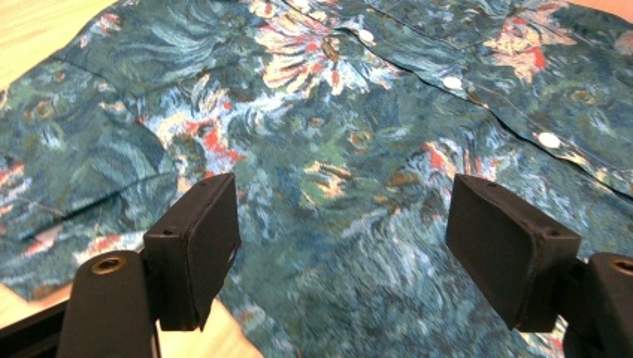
<question>Depth of the spot at (353, 205) from the viewer?</question>
<answer>Roughly 18.6cm.</answer>
<question>What distance is there between the spot at (414, 39) and the printed cloth at (336, 149)?</question>
<answer>That's roughly 13.3cm.</answer>
<question>Range to the spot at (581, 220)?</question>
<answer>About 19.0cm from the camera.</answer>
<question>Straight-line distance, the spot at (114, 72) to the spot at (341, 184)?</question>
<answer>That's roughly 18.2cm.</answer>
<question>how far is the spot at (247, 35) from the spot at (18, 248) in real life</question>
<answer>Roughly 20.2cm.</answer>
<question>Could you figure out which of the spot at (18, 248) and the spot at (247, 35) is farther away?</question>
<answer>The farther one is the spot at (247, 35).</answer>
